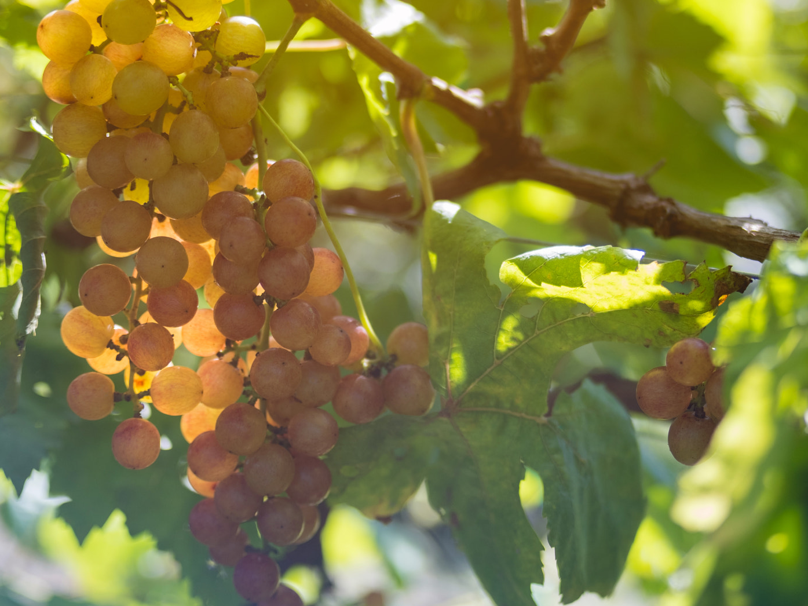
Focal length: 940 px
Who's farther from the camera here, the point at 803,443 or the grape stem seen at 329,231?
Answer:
The grape stem seen at 329,231.
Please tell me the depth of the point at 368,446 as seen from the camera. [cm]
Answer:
30.8 cm.
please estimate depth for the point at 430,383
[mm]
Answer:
299 mm.
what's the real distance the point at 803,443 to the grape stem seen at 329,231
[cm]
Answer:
17.6 cm.
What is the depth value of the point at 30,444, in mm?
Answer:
344 mm.
